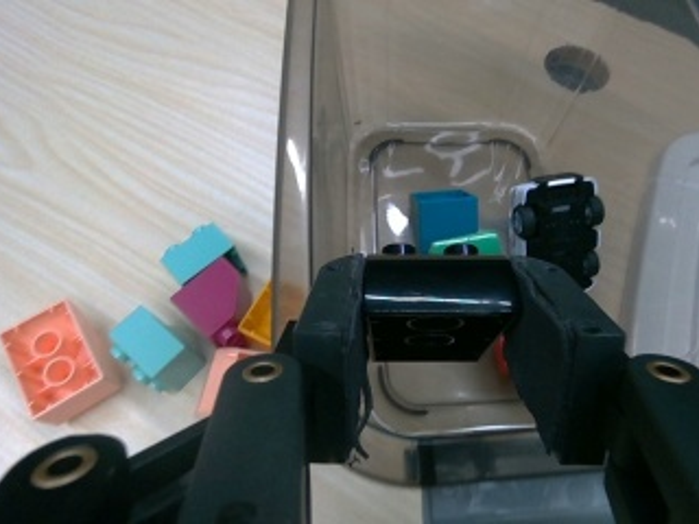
viewer distance to the blue brick at pixel (444, 210): 24.9cm
the blue brick at pixel (444, 210) est. width: 3.3cm
